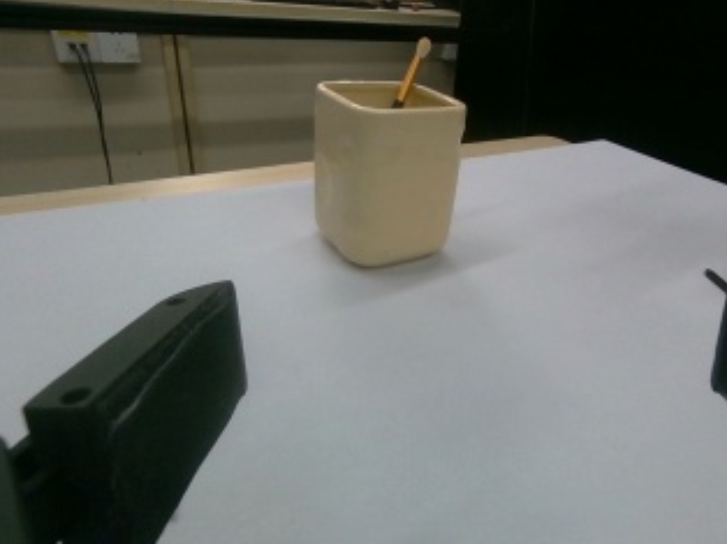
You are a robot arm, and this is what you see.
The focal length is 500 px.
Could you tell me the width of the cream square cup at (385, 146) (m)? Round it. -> 0.10 m
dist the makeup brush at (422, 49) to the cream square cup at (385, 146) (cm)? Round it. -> 11 cm
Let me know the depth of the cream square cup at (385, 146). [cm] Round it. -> 29 cm
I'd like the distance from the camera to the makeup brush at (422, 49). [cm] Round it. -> 36 cm
